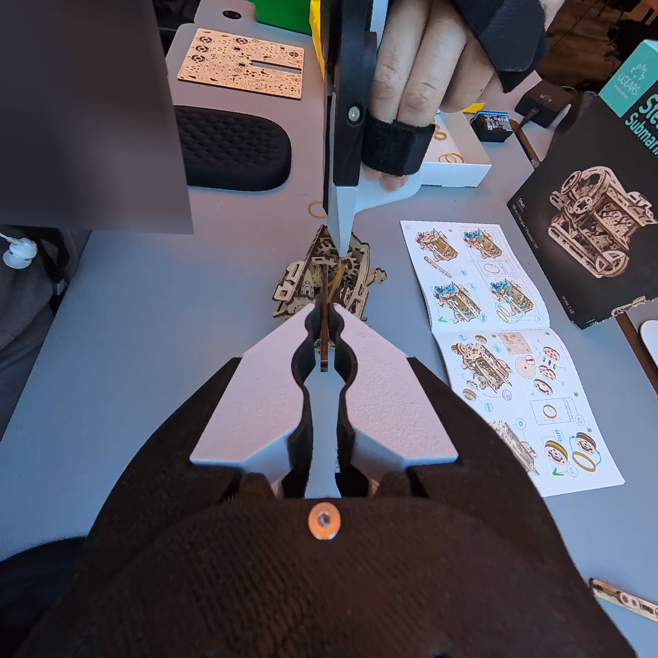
How far off is the spot at [425, 223] from whoever took this picture?
Answer: 35.0 cm.
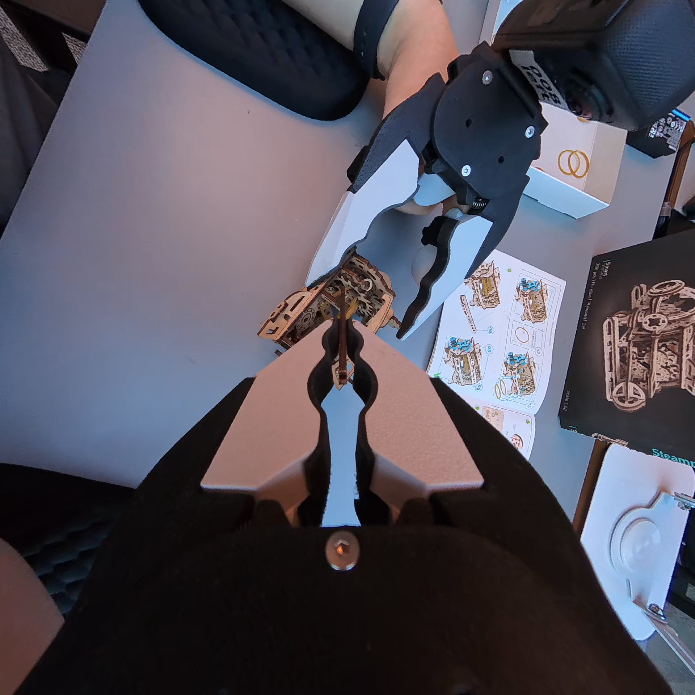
How far off is the spot at [437, 244] from whoever took this picture?
Answer: 20.9 cm.
